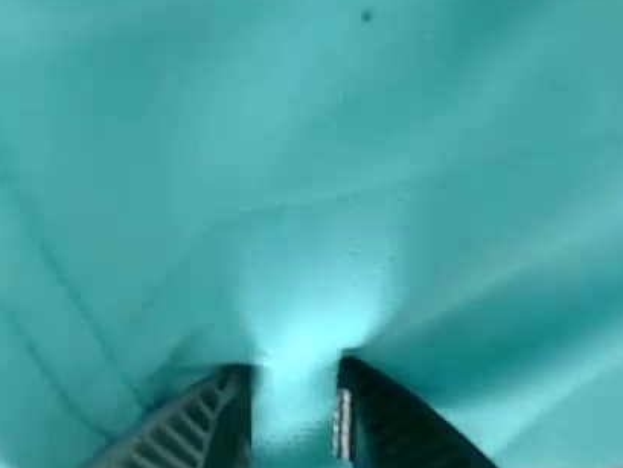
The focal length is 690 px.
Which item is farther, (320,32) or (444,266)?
(444,266)

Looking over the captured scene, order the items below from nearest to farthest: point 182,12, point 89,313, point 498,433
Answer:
1. point 182,12
2. point 89,313
3. point 498,433

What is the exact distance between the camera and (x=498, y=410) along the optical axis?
0.132 meters

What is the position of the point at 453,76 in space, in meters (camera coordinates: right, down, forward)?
(0.021, -0.023, 0.101)

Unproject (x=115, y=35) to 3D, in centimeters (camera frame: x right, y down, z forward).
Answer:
(-2.6, -2.6, 9.1)

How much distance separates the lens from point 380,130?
0.104 meters

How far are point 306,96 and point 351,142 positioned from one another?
10 millimetres

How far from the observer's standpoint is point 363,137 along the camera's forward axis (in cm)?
10.5

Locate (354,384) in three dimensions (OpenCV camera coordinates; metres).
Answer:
(0.007, 0.026, 0.117)

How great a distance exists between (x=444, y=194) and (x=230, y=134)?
36 millimetres

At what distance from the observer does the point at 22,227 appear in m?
0.103

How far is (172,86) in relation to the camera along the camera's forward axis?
96 mm

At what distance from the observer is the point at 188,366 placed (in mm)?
120

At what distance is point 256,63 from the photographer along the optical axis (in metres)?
0.096

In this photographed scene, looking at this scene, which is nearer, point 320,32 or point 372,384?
point 320,32

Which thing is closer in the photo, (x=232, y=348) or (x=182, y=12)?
(x=182, y=12)

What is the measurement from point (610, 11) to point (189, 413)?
0.085 m

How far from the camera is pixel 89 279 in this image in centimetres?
11.0

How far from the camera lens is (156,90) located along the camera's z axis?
0.315 ft

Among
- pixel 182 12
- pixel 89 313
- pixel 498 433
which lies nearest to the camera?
pixel 182 12

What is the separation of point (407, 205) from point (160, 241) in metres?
0.040

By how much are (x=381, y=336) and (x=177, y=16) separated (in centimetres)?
6.4

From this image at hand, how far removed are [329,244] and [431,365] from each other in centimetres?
3.4
